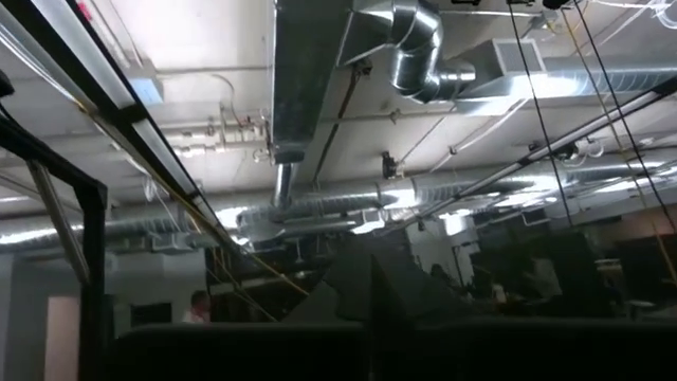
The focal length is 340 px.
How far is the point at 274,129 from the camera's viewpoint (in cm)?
262.5

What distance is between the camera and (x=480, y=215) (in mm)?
5261

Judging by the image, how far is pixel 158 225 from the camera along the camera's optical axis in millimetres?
4660

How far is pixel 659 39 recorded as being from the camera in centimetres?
283.5

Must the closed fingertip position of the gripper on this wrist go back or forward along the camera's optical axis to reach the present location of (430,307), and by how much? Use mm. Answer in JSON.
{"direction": "back", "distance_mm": 46}

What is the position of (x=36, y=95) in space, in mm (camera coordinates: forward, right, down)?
(2406, -2119, -686)

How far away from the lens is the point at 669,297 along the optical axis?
2444mm

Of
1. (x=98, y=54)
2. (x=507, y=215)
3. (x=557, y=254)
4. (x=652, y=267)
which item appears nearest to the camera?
(x=98, y=54)

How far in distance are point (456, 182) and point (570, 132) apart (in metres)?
2.281

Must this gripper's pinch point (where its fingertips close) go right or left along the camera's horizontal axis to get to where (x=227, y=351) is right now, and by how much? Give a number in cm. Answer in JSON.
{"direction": "left", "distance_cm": 2.2}

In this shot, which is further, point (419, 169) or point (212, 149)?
point (419, 169)

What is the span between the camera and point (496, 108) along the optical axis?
2907mm

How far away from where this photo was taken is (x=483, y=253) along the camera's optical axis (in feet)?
16.744

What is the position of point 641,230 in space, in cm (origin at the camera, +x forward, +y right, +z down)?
(399.6, 360.0, 44.2)

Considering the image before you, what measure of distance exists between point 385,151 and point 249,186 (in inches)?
72.43

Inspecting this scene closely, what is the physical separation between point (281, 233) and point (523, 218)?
3513mm

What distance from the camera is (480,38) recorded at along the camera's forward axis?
8.362ft

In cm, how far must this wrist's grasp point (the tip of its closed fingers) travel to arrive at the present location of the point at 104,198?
88.2

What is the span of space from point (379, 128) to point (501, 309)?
3.008m

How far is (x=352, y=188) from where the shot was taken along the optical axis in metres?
5.066

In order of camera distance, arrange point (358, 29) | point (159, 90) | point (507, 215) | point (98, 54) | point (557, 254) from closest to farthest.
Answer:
point (98, 54)
point (358, 29)
point (159, 90)
point (557, 254)
point (507, 215)

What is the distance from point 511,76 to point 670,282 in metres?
1.840

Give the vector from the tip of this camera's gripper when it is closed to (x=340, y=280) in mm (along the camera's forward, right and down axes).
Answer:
(-36, -10, 0)

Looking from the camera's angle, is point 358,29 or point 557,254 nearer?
point 358,29

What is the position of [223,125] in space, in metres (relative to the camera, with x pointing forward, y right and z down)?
(2.897, -0.948, -0.568)

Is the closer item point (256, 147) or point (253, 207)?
point (256, 147)

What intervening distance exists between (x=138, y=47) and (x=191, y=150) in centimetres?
104.5
